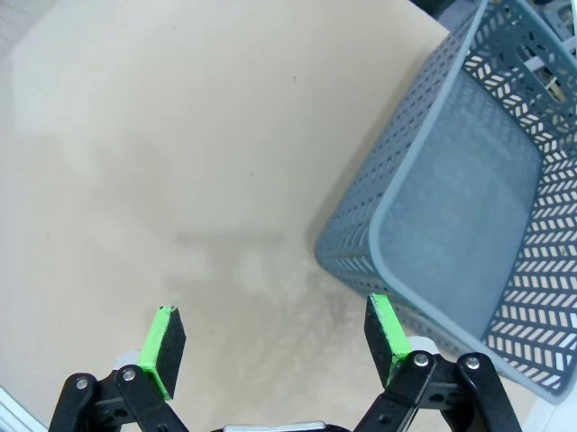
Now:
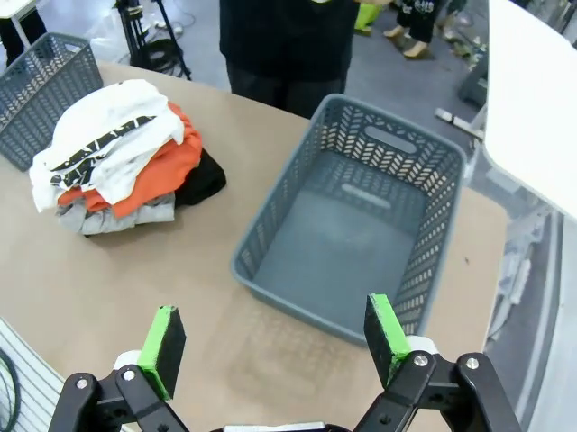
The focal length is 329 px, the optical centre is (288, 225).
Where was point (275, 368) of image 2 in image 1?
[338, 388]
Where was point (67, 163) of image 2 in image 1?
out of view
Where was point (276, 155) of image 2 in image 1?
[370, 35]
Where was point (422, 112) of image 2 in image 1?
hidden
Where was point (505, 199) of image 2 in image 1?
hidden
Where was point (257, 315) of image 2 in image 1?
[322, 300]
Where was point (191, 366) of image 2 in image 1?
[196, 380]
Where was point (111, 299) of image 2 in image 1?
[52, 240]
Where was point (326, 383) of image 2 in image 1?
hidden
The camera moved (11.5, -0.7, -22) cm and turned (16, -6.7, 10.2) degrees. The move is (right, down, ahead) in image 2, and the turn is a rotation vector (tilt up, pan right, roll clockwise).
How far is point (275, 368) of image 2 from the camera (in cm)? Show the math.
Match in image 1: (338, 388)
Lens distortion: too large to triangulate
Estimated depth ≈ 41.5 cm
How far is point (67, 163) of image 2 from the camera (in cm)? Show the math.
Match in image 1: out of view, so can't triangulate
Estimated depth ≈ 33.6 cm
